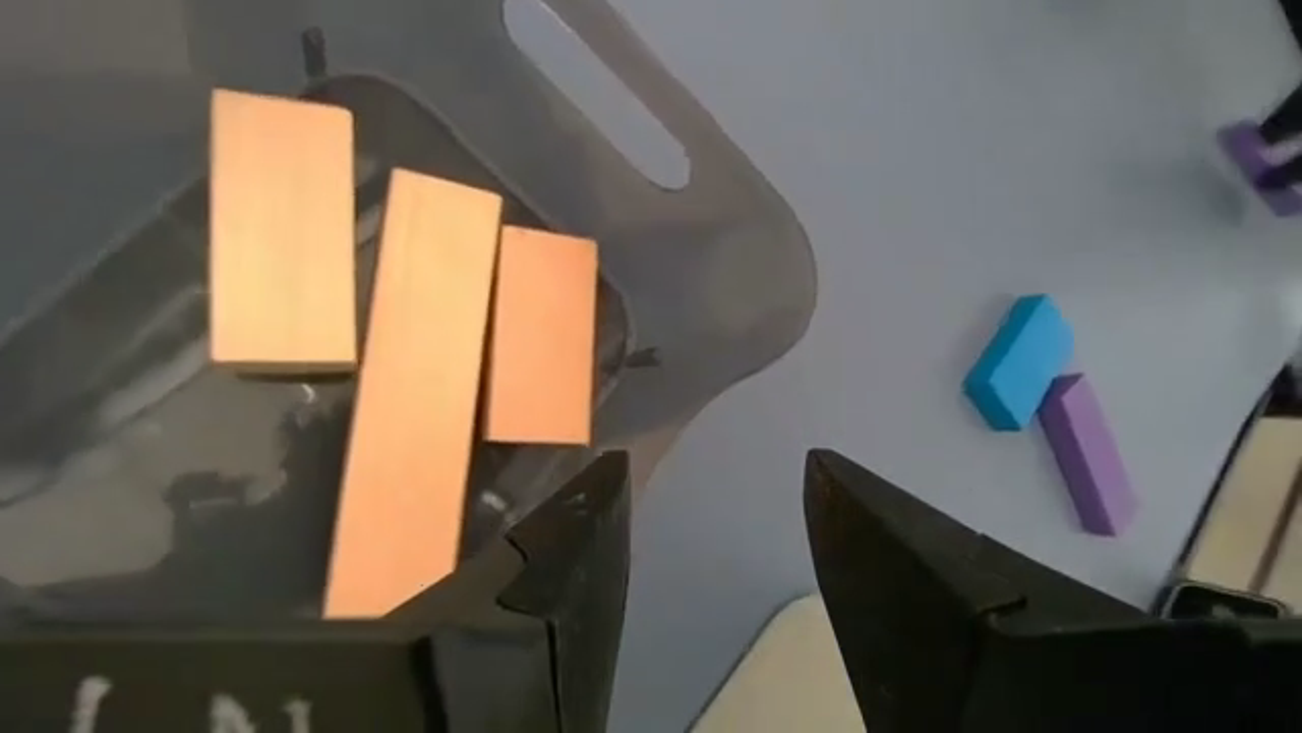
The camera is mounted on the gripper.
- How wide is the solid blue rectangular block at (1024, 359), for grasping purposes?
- 3.1 cm
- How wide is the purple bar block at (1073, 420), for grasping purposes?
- 2.9 cm
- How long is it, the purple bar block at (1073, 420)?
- 7.9 cm
